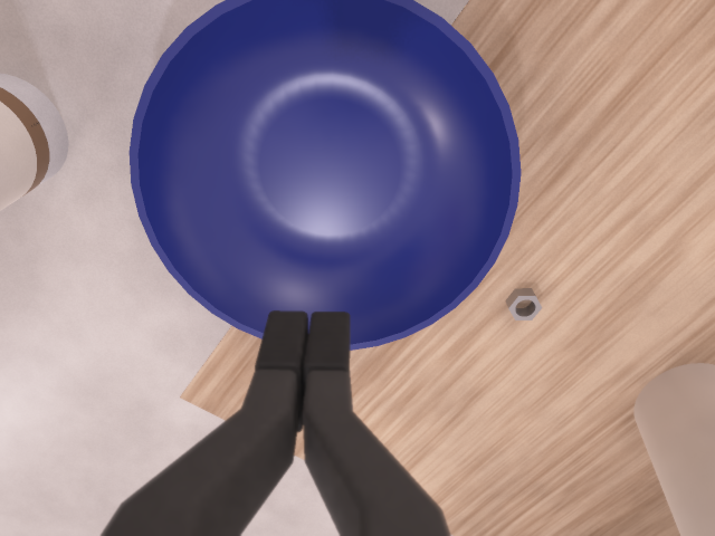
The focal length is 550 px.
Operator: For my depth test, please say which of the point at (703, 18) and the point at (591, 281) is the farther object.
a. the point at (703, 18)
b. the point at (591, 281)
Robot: b
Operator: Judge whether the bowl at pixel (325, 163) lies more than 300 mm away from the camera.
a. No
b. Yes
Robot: a
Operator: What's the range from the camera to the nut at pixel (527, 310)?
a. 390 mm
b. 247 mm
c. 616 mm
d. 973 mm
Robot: b
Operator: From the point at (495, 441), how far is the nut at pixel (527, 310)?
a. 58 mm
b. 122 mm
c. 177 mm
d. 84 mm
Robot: d
